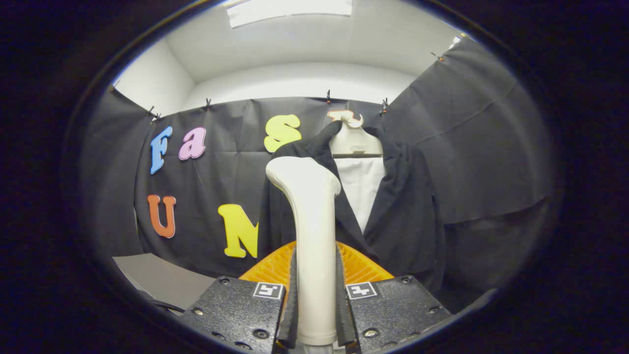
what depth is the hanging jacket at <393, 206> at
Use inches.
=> 10.9
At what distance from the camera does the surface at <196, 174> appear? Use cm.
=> 64.5
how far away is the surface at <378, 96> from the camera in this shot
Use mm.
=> 1043
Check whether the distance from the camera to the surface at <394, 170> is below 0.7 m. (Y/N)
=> Y
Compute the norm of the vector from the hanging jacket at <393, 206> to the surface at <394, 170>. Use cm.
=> 8.8
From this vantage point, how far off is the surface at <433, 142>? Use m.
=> 0.500
